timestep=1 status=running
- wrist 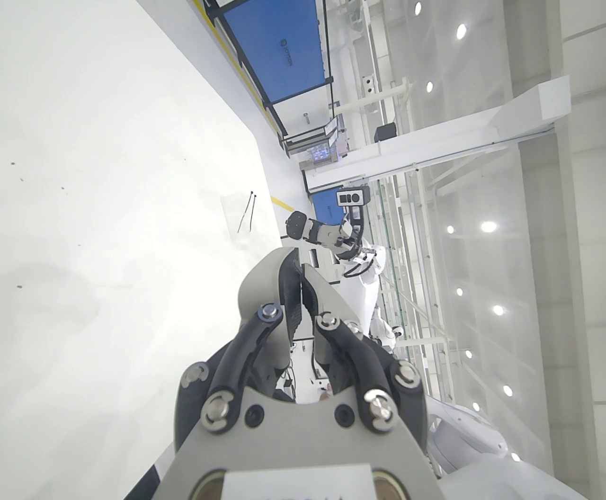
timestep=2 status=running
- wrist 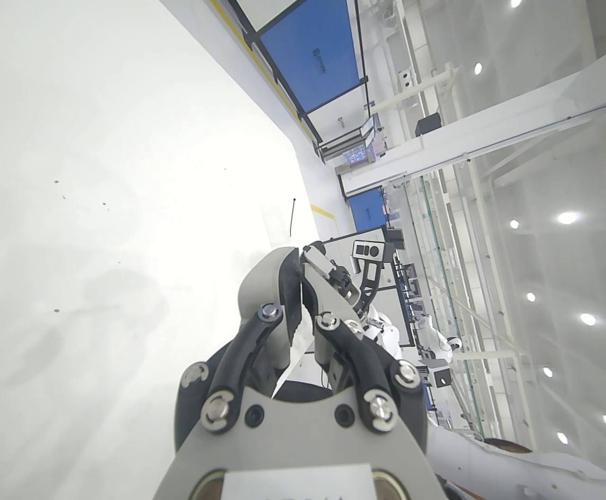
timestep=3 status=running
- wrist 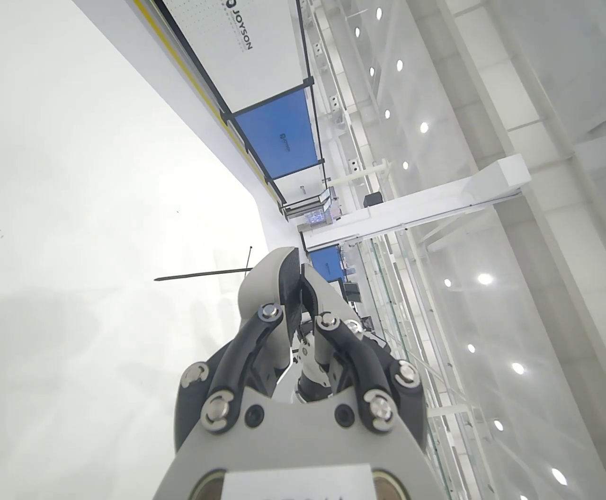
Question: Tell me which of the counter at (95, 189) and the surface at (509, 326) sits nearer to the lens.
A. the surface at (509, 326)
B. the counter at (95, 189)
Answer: B

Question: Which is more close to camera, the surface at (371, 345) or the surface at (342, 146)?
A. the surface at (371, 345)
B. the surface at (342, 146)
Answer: A

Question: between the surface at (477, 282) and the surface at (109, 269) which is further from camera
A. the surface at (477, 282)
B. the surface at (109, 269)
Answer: A

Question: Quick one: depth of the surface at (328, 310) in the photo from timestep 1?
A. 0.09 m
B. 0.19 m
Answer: A

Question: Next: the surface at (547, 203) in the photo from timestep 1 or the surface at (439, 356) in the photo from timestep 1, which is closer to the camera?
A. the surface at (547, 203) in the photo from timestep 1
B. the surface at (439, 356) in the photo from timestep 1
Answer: A

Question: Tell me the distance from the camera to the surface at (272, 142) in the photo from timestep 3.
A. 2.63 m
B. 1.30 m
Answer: A

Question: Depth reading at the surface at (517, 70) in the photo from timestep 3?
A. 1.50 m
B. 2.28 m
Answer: B

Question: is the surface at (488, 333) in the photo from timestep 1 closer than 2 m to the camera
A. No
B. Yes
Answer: A

